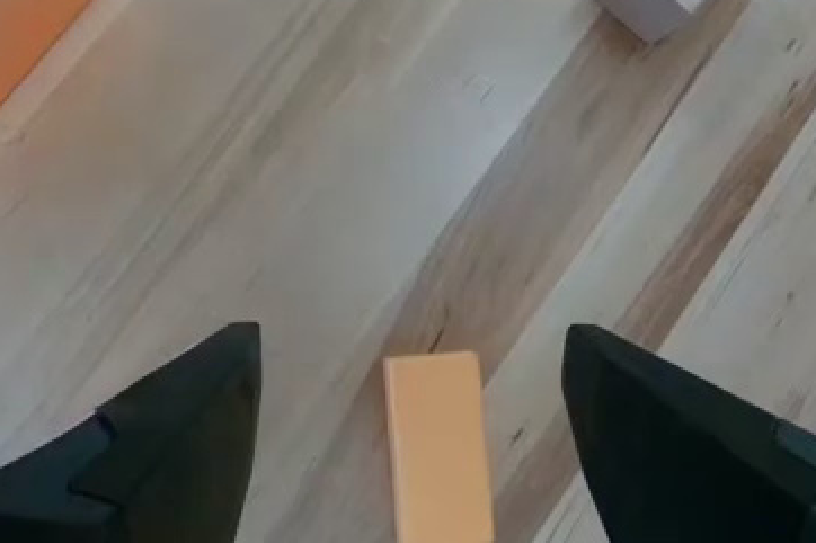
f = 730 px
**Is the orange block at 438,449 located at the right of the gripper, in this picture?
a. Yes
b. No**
a. Yes

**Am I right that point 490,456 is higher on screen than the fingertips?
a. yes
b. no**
b. no

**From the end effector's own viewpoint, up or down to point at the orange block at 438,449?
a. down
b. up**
a. down

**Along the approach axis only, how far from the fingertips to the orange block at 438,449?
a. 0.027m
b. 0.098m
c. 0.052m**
b. 0.098m

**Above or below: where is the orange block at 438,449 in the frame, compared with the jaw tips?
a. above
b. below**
b. below

